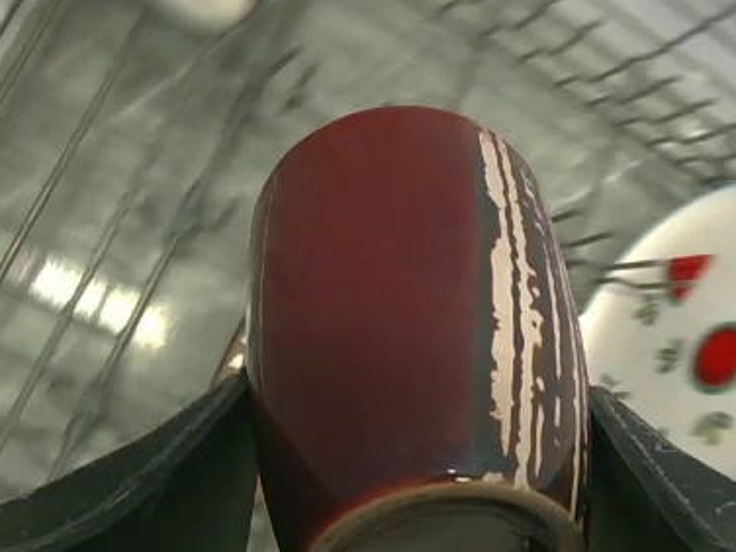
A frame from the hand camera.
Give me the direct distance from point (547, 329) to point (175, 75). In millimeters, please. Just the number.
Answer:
387
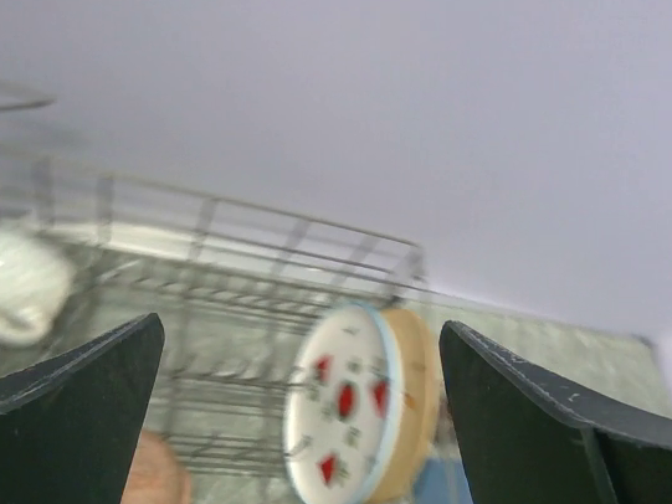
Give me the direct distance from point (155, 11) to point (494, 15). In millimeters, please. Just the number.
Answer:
285
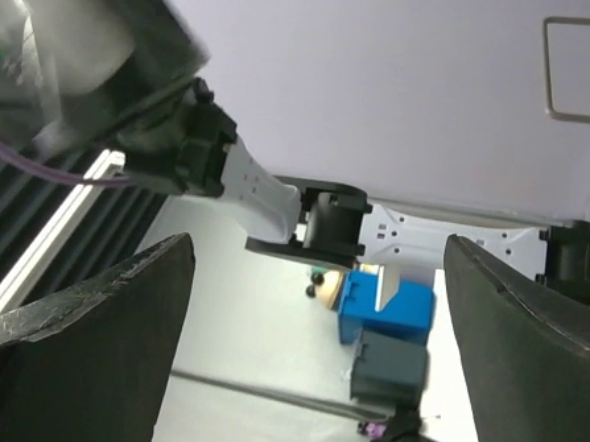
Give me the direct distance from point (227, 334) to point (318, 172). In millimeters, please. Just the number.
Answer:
2188
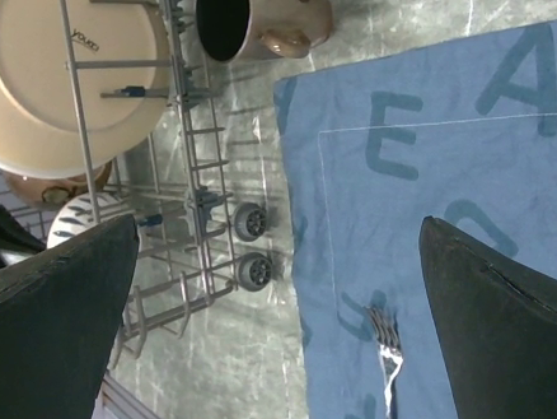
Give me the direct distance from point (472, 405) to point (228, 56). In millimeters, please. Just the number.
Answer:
285
